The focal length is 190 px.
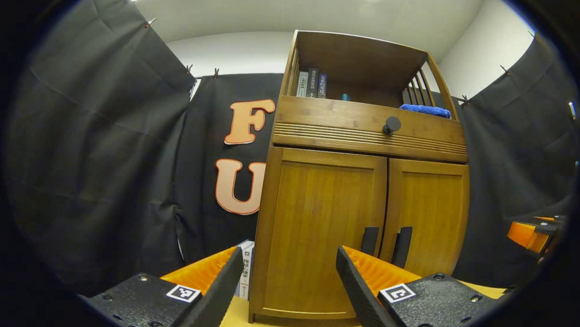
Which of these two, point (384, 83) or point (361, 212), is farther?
point (384, 83)

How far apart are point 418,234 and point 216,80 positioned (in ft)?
4.915

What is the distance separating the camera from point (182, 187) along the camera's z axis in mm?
980

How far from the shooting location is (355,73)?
81.1 centimetres

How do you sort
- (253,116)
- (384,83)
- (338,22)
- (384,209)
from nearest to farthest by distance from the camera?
(384,209) → (384,83) → (253,116) → (338,22)

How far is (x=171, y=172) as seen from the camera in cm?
94.5

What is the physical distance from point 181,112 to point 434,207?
134.8cm

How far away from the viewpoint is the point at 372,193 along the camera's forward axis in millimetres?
401

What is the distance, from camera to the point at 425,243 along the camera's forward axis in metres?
0.352

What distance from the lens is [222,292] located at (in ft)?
0.272

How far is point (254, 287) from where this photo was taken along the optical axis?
375mm

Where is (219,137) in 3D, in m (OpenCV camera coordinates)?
(-0.422, -0.172, 1.069)

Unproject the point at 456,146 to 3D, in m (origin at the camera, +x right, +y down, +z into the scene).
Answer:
(0.467, -0.048, 0.384)

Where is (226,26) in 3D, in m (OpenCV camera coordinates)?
(-0.834, -2.000, 1.767)

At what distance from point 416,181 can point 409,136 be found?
5.14 inches

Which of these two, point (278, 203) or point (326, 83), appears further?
point (326, 83)

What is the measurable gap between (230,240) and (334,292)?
74.1 centimetres

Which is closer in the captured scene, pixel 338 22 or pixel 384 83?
pixel 384 83

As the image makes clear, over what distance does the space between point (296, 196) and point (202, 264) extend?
1.057 feet

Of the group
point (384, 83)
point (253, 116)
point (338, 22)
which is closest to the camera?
point (384, 83)

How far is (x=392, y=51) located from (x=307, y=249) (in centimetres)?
89.1

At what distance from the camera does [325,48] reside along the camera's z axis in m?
0.690

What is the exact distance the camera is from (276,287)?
0.372 m
